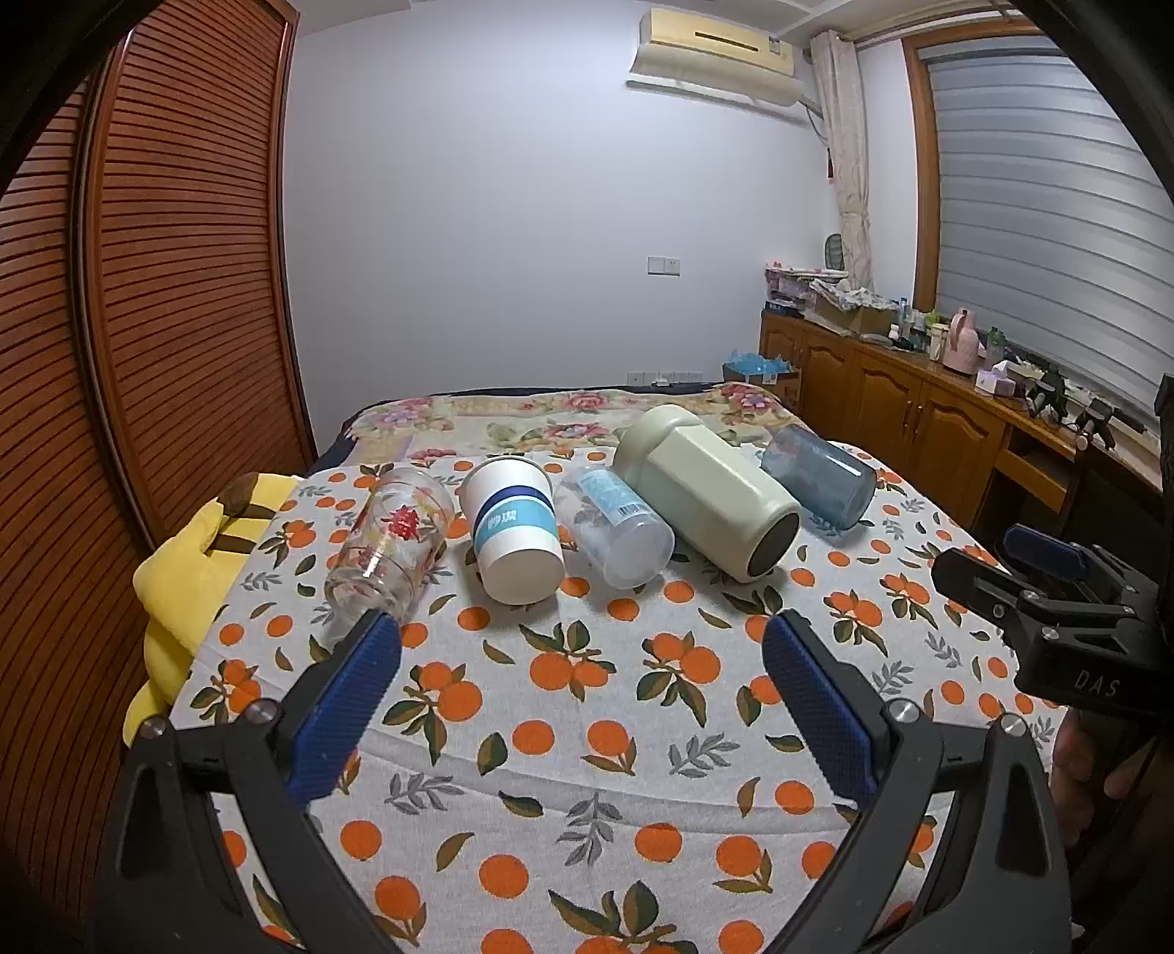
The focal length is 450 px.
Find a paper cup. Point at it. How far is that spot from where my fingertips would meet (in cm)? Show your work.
Where the fingertips would meet: at (583, 605), depth ≈ 13.1 cm
Paper cup: at (503, 494), depth ≈ 29.1 cm
Forward = object depth - fingertip depth = 29.1 - 13.1 = 16.0 cm
Right of the fingertips ≈ -5.2 cm
Down from the fingertips ≈ -3.0 cm
Total distance = √(forward² + right² + down²) = √(16.0² + (-5.2)² + (-3.0)²) = 17.1 cm
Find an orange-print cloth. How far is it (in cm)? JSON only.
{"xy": [585, 770], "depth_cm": 18.4}
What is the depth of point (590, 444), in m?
1.154
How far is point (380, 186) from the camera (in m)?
1.601
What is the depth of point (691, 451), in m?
0.317
